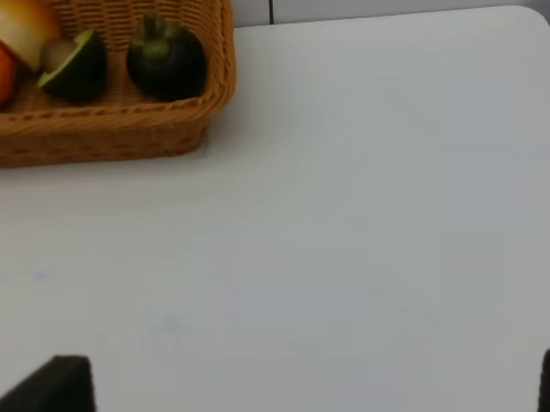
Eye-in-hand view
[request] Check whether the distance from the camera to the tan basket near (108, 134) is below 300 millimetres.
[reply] No.
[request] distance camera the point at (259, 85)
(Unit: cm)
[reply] Approximately 61.1 centimetres.
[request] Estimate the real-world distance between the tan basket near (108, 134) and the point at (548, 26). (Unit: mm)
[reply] Approximately 429 millimetres.
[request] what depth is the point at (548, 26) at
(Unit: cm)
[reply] Approximately 65.1 centimetres.
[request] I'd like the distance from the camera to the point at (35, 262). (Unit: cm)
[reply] Approximately 48.2 centimetres.
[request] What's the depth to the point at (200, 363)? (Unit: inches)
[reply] Approximately 16.5 inches.
